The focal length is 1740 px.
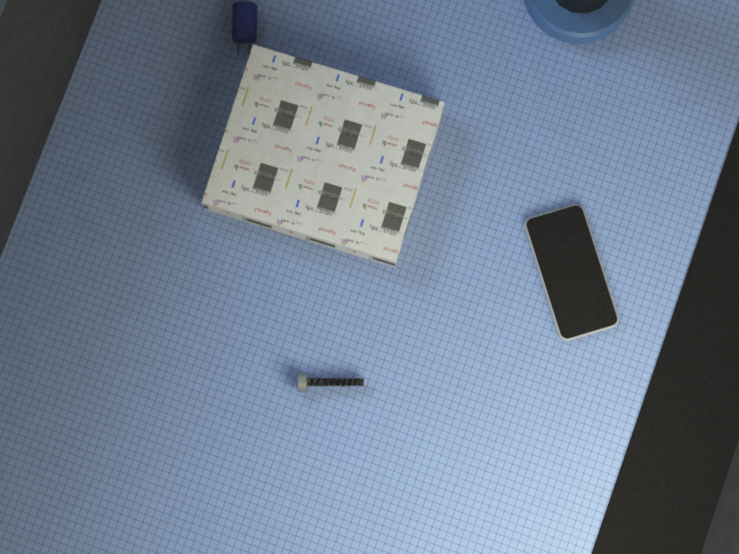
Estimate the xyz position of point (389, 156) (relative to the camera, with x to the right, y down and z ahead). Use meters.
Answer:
(0.022, -0.134, 1.940)

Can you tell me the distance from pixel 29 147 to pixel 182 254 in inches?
8.17

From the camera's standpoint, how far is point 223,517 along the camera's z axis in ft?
6.354

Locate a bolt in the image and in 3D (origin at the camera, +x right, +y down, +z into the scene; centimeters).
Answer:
(325, 381), at (-4.9, 11.7, 194.2)

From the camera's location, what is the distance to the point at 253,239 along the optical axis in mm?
1978

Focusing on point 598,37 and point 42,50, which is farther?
point 598,37

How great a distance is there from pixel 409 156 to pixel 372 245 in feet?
0.358

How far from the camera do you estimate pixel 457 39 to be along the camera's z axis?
6.591 ft

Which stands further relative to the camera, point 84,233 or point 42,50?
point 84,233

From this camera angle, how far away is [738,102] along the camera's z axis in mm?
2000

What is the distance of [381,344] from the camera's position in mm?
1962

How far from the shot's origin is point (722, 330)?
2.886 meters

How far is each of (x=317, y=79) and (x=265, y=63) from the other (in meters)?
0.061

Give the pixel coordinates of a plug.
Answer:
[244,23]

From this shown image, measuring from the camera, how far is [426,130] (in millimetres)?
1945

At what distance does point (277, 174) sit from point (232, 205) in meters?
0.061

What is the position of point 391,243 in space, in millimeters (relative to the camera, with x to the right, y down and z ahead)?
(24, -37, 1928)

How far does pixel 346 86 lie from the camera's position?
195.1 cm
